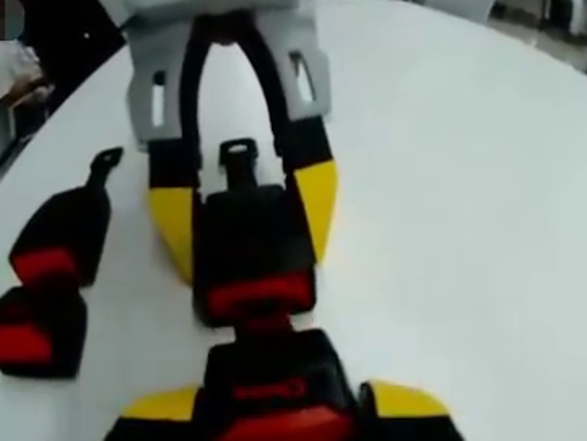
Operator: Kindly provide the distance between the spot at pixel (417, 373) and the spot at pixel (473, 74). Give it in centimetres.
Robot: 48.3 cm
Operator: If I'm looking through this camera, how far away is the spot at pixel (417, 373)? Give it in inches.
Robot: 5.1 in
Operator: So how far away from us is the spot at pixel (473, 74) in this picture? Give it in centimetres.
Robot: 44.2 cm
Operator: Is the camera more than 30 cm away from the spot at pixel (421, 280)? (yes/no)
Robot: No
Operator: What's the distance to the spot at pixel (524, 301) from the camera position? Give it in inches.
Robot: 6.0 in
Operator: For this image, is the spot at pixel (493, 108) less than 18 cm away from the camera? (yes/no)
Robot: No
